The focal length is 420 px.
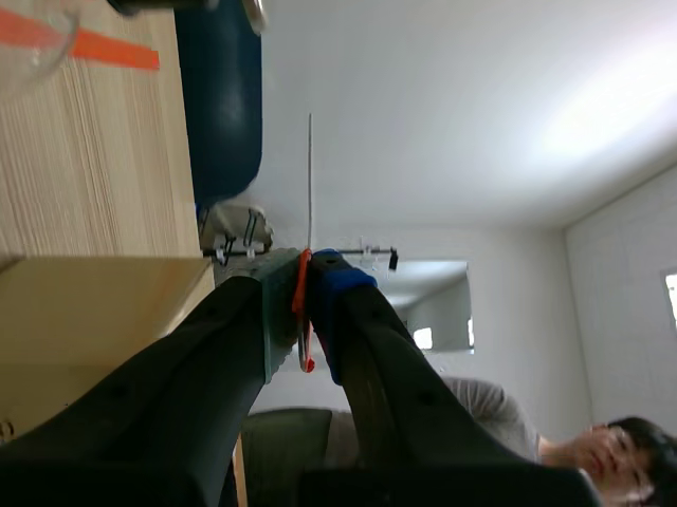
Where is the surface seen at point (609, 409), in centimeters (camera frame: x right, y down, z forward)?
(143.1, 85.6, 220.8)

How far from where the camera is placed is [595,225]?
2335mm

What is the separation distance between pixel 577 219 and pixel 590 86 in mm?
1302

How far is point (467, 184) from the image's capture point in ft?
6.648

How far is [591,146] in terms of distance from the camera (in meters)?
1.693

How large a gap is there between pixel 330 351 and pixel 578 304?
2.768 metres

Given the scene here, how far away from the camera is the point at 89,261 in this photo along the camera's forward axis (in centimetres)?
22.9

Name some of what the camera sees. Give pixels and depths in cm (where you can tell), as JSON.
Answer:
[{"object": "disc", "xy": [309, 180]}, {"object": "red handle", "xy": [300, 307], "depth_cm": 11.7}]

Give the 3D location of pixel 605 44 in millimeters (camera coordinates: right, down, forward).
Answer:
(754, -598, 1182)

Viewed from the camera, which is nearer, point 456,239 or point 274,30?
point 274,30

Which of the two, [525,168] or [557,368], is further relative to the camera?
[557,368]

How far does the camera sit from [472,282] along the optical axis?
100.44 inches

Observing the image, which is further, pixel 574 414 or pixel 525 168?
pixel 574 414

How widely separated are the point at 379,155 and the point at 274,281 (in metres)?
1.723

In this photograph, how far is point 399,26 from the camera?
3.687 ft

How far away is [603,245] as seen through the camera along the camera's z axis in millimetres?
2268

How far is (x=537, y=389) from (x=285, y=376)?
1463 millimetres

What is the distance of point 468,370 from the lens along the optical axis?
8.012ft
